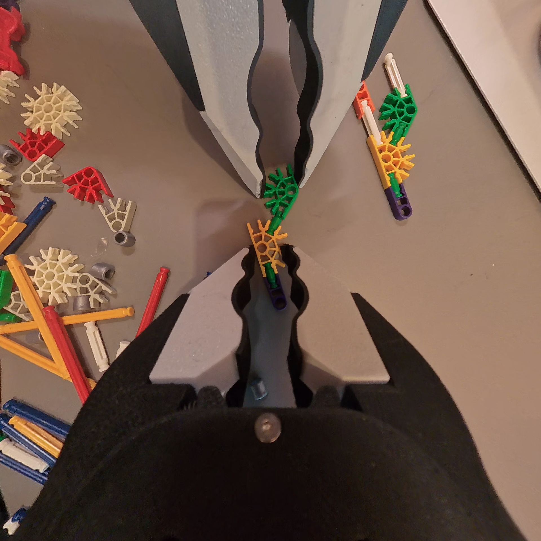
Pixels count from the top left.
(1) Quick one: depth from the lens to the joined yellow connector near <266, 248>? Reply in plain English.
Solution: The joined yellow connector near <266, 248> lies at roughly 6.1 in from the camera.
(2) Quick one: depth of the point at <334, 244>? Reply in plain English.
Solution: The point at <334, 244> lies at roughly 6.1 in from the camera.
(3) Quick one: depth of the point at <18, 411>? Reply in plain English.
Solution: The point at <18, 411> lies at roughly 5.6 in from the camera.
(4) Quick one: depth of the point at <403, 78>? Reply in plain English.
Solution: The point at <403, 78> lies at roughly 6.4 in from the camera.
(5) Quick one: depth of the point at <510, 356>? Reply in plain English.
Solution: The point at <510, 356> lies at roughly 5.9 in from the camera.
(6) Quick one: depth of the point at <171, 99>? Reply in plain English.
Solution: The point at <171, 99> lies at roughly 6.4 in from the camera.
